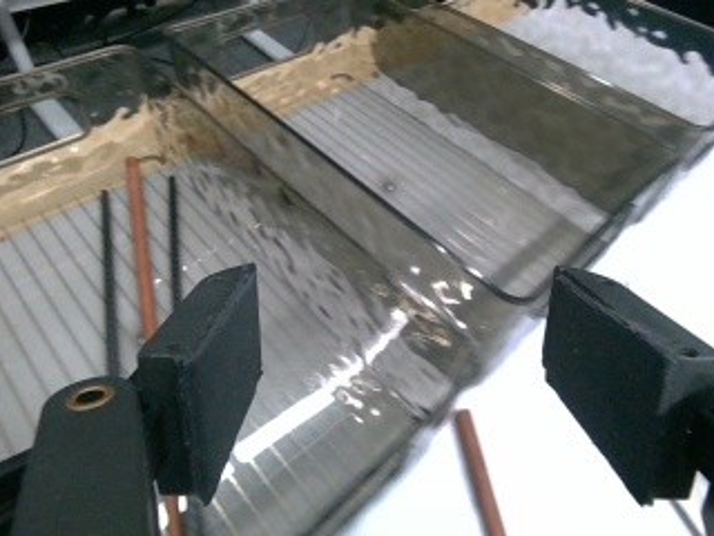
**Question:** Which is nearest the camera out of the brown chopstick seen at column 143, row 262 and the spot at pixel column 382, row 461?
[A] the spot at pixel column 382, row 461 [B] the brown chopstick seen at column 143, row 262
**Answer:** A

